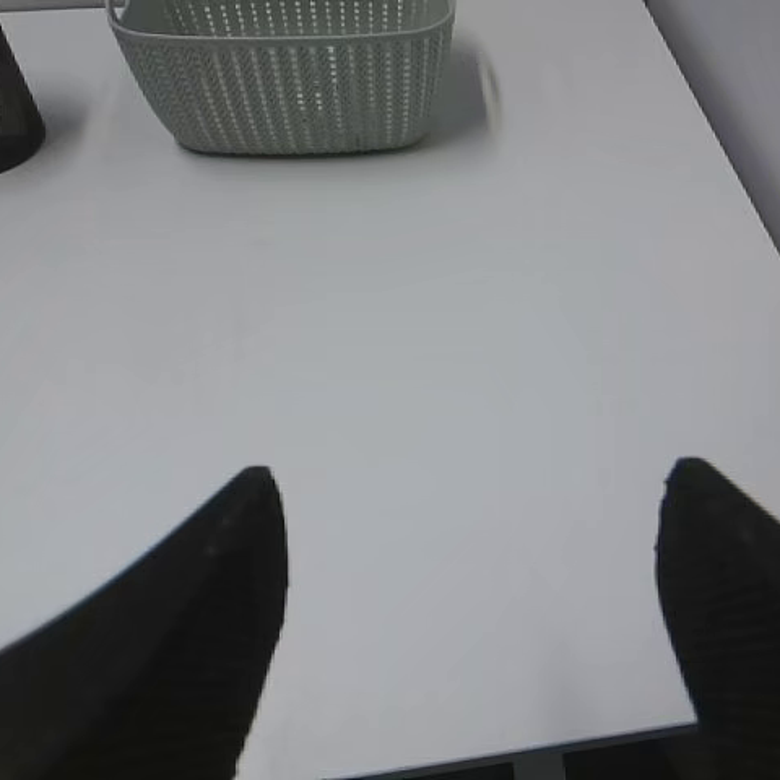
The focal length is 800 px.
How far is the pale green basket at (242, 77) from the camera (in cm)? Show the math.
True size ≈ 17.4 cm
Opposite edges: (135, 77), (439, 77)
Size in pixels = 439 - 135 = 304 px
Distance = focal length · true size / size in pixels = 800 · 17.4 / 304 = 45.8 cm
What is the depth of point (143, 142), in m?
0.51
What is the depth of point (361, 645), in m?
0.32
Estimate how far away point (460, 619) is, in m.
0.33
